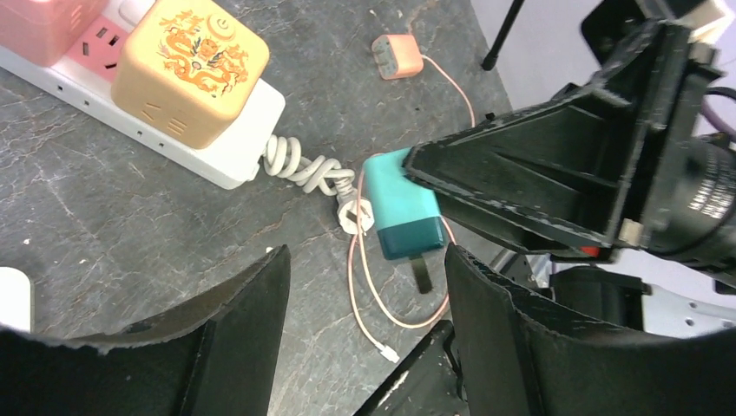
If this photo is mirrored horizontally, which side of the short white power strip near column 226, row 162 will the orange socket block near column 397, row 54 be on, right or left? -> left
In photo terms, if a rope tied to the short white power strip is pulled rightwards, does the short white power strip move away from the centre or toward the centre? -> toward the centre
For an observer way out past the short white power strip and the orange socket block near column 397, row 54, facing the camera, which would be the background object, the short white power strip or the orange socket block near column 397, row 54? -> the short white power strip
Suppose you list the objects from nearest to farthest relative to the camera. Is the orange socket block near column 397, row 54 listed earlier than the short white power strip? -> no
